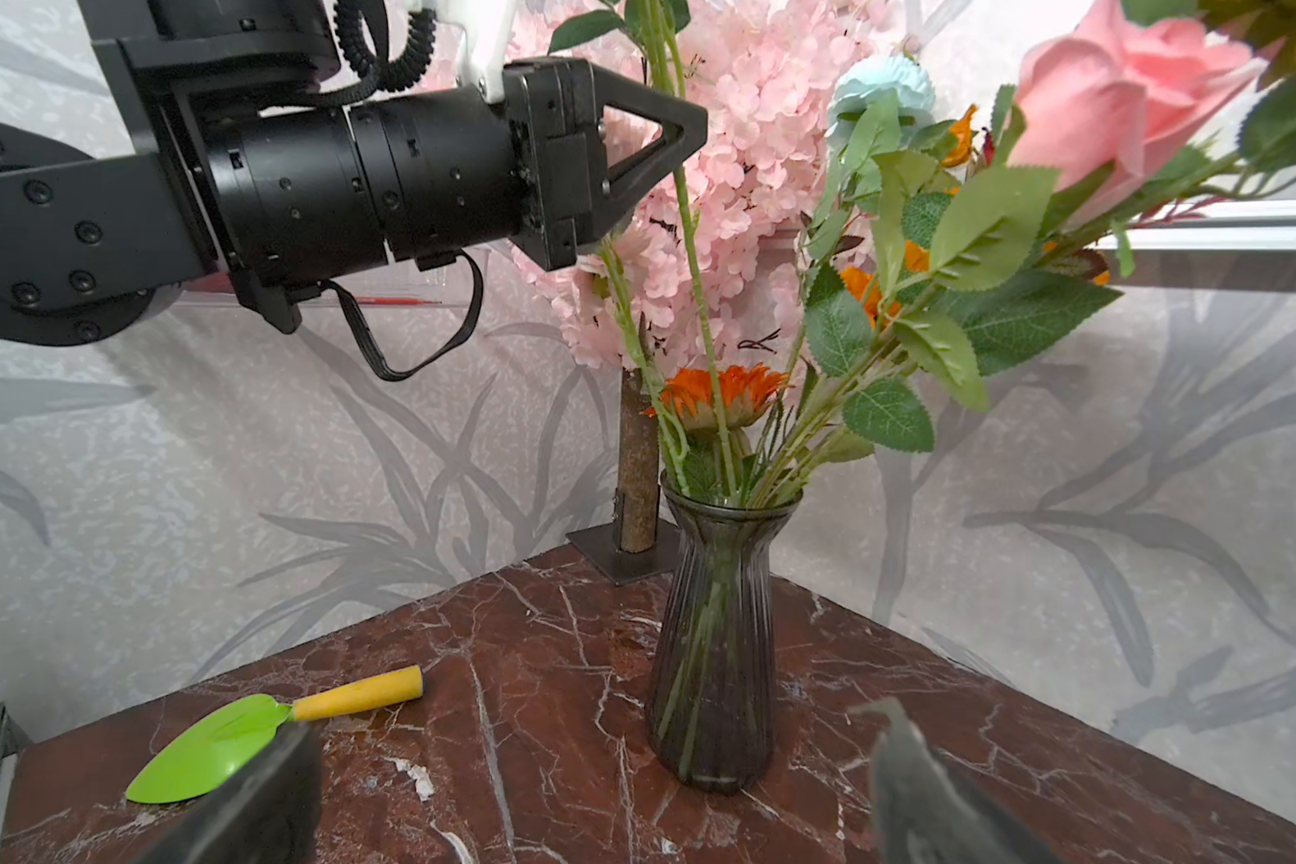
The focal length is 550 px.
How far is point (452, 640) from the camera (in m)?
0.565
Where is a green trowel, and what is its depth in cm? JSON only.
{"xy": [220, 743], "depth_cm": 42.0}
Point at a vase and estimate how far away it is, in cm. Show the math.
Pixel: (711, 691)
Opposite edges: (703, 788), (729, 508)
Span in the image = √((729 − 703)² + (788 − 508)²) = 281 px
True span ≈ 20.4 cm
Distance = focal length × true span / span in the image = 550 × 20.4 / 281 = 39.9 cm
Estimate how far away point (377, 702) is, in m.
0.468
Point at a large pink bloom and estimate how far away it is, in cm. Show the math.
Pixel: (1121, 87)
Opposite edges: (1064, 37), (1176, 153)
Span in the image = √((1176 − 1064)² + (153 − 37)²) = 161 px
True span ≈ 4.6 cm
Distance = focal length × true span / span in the image = 550 × 4.6 / 161 = 15.7 cm
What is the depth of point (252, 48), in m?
0.178
